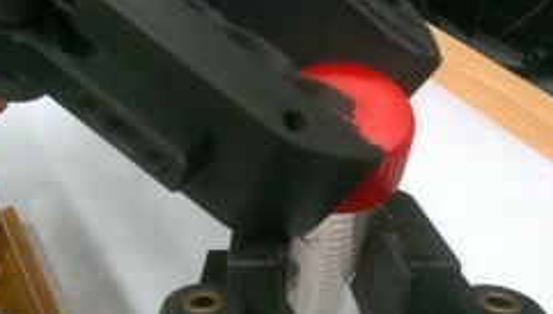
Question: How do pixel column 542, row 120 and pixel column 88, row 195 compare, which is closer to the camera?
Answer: pixel column 88, row 195

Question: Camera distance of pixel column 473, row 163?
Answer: about 34.9 centimetres

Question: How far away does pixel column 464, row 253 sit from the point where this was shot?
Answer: about 29.2 centimetres

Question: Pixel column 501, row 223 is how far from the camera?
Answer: about 30.9 centimetres

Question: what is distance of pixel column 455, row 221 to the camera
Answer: about 31.0 centimetres

